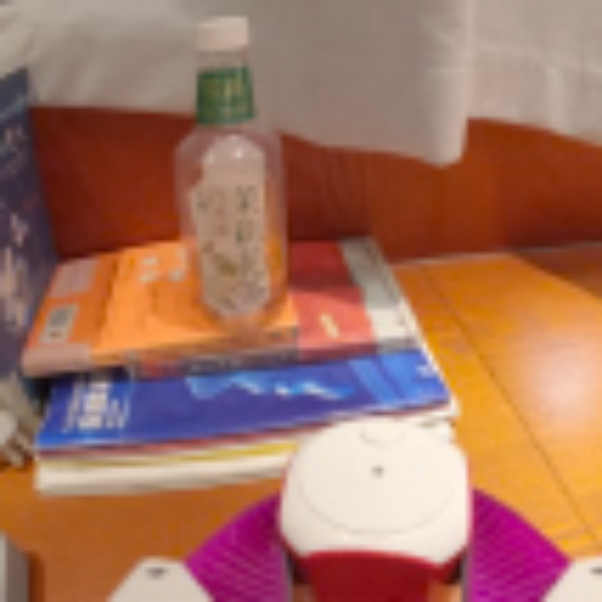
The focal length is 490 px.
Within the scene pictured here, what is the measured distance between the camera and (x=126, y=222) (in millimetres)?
437

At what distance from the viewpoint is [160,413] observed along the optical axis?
1.065ft

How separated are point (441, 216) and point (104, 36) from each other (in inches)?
14.39

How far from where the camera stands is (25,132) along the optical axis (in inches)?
13.73

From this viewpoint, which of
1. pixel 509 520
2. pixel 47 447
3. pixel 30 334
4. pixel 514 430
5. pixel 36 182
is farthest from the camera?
pixel 36 182

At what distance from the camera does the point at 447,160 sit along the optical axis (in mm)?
296

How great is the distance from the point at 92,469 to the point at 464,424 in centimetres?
26.2

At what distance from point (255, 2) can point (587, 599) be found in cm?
39.9

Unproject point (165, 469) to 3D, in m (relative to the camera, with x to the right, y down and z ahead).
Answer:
(-0.091, 0.109, 0.300)

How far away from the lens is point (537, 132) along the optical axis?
442mm

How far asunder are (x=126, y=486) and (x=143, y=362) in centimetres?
9.1

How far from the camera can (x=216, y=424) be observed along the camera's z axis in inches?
12.51

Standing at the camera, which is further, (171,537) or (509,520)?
(171,537)

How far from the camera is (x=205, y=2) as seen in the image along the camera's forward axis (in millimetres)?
339

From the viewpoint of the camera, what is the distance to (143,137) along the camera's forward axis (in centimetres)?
39.6

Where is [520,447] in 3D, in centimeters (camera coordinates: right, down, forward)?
(15.1, 10.4, 31.0)

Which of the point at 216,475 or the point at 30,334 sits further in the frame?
the point at 30,334

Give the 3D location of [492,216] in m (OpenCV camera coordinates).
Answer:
(0.202, -0.091, 0.491)

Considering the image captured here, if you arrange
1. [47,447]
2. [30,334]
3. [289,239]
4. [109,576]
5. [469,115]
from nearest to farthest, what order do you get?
[109,576] → [47,447] → [30,334] → [469,115] → [289,239]

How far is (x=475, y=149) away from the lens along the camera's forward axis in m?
0.446

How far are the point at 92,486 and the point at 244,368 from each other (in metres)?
0.141

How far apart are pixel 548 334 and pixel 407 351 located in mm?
151
